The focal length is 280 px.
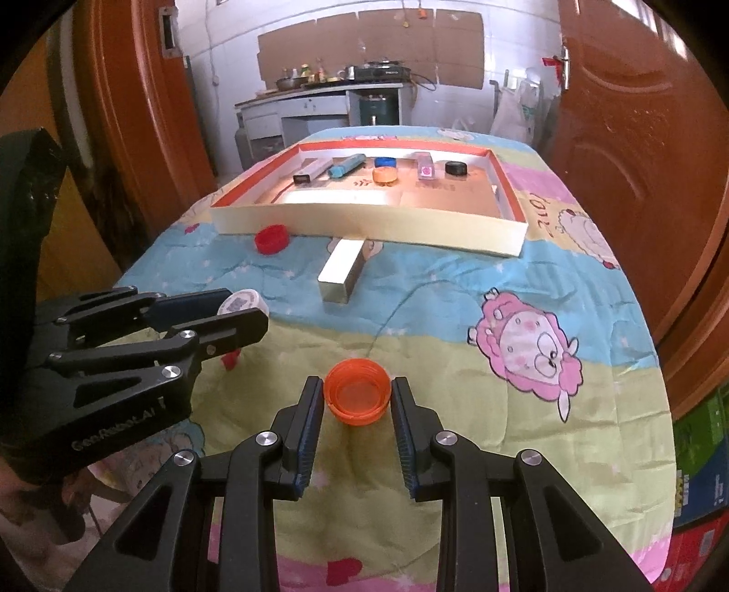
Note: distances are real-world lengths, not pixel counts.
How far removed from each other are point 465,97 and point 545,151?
2.485ft

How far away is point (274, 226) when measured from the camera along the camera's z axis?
0.798 feet

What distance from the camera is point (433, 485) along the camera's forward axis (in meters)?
0.062

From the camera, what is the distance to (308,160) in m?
0.402

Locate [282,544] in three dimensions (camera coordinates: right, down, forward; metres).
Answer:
(-0.034, 0.102, 0.089)

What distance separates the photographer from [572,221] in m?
0.247

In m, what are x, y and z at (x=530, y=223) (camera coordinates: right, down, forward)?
(0.174, -0.090, 0.238)

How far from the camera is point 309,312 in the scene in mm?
181

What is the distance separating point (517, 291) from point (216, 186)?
444 millimetres

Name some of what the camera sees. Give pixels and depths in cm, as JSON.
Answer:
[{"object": "open orange lid", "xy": [357, 397], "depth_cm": 11.8}]

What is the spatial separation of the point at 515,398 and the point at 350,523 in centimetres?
10.3

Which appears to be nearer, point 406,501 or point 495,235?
point 406,501

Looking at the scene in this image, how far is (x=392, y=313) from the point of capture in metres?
0.174

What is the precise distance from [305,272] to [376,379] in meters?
0.120

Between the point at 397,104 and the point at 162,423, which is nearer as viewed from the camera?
the point at 162,423

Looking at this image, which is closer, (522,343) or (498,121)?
(522,343)

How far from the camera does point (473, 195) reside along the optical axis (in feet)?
0.884

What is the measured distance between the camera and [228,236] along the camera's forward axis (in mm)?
265
